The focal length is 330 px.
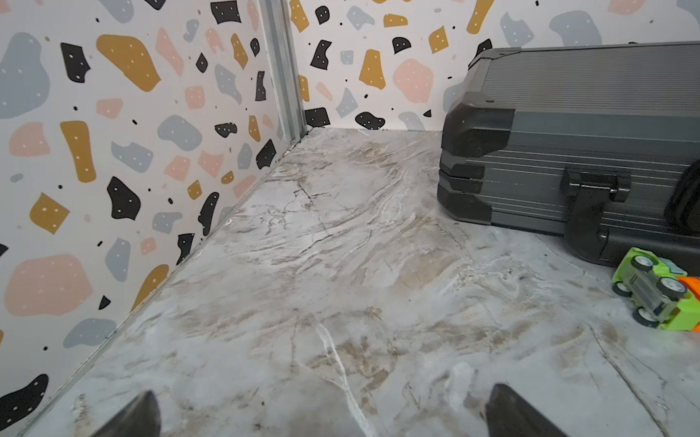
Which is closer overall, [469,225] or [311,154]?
[469,225]

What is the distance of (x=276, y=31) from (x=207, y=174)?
0.764 feet

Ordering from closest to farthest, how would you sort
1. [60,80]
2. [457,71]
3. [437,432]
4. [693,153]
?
[437,432] < [693,153] < [60,80] < [457,71]

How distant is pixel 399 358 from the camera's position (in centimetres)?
21.8

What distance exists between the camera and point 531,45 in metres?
0.438

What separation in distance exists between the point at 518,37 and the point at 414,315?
37.7 cm

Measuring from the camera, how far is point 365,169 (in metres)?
0.418

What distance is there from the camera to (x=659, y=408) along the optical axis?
0.617 ft

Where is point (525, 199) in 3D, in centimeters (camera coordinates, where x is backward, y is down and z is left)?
(-27.6, -1.3, -13.8)

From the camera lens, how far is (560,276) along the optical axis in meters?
0.262

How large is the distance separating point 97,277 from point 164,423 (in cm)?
17.1

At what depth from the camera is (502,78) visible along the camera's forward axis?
1.051ft

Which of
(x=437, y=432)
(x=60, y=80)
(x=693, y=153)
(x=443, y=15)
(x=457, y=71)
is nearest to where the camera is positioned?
(x=437, y=432)

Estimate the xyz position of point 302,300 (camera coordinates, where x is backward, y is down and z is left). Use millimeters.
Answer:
(-262, 62, 39)

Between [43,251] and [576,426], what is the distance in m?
0.383

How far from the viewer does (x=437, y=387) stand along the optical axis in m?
0.202

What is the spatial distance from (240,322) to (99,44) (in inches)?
10.37

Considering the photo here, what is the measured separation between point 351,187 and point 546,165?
7.65 inches

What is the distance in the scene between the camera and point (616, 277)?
252 millimetres

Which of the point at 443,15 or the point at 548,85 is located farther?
the point at 443,15

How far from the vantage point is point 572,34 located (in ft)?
1.387

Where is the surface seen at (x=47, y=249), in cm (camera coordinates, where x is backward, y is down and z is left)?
(-25.2, 2.4, 25.1)

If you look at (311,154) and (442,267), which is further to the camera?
(311,154)
